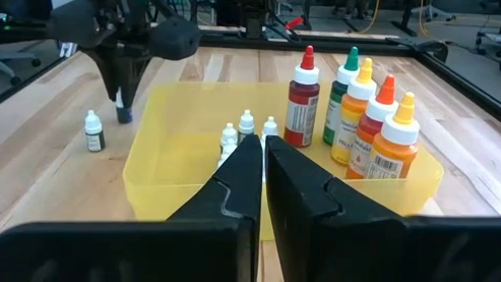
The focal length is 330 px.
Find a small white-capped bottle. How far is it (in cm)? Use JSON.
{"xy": [95, 139], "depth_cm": 37.1}
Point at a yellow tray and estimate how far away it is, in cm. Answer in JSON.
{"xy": [170, 168], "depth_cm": 35.6}
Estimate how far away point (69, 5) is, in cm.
32.7
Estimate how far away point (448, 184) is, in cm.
34.9
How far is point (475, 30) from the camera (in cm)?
454.6
